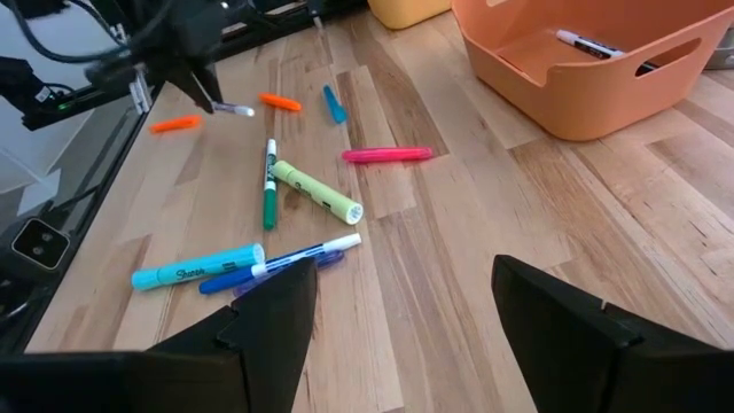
The point at (434, 28) is how far from the camera (m)? Roughly is fine. Format: JSON Answer: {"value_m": 0.52}
From this vantage point, how far off is the point at (280, 220) (m)? Roughly is fine. Format: JSON Answer: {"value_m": 0.34}
How far is the point at (434, 28) located from the point at (46, 289) (m)? Roughly is fine. Format: JSON Answer: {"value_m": 0.55}
Report the point-to-point distance between the point at (305, 387) and the point at (468, 369). (in m) Roughly is fine. Format: JSON Answer: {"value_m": 0.10}
Estimate depth: the point at (195, 92). (in m) Roughly is fine. Format: JSON Answer: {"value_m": 0.43}
Which of the point at (468, 369) and the point at (46, 289) is at the greater distance from the camera? Format: JSON Answer: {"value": "point at (46, 289)"}
Estimate the real-world distance between the point at (195, 92) and the point at (634, 21). (in m) Roughly is fine. Format: JSON Answer: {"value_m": 0.46}
